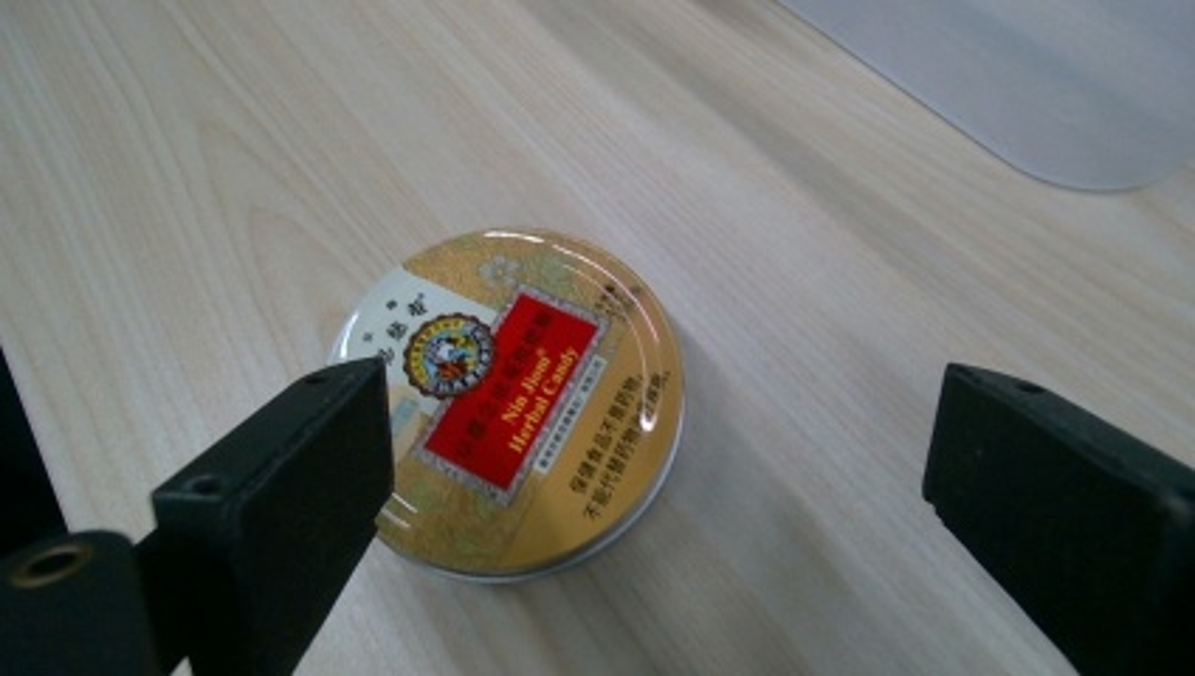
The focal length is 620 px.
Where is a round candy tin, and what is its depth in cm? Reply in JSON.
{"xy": [511, 325], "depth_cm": 12.3}
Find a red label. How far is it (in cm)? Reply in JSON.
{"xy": [483, 437], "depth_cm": 11.3}
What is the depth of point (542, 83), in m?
0.18
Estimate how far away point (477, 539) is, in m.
0.10
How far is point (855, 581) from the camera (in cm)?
12.0
